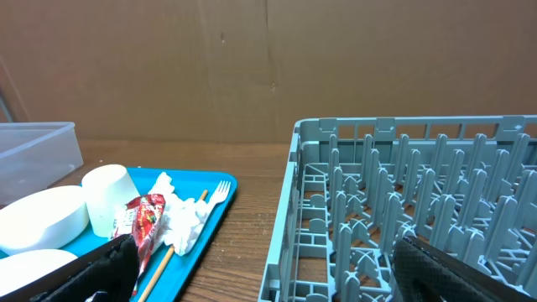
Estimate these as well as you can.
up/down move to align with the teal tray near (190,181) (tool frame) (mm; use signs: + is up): -191
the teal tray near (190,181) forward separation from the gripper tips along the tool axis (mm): 361
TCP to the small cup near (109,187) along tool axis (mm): 238
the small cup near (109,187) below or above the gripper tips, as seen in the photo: above
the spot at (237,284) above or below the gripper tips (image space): below
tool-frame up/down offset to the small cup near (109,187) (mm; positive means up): -127
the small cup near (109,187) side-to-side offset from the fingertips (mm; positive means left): 213
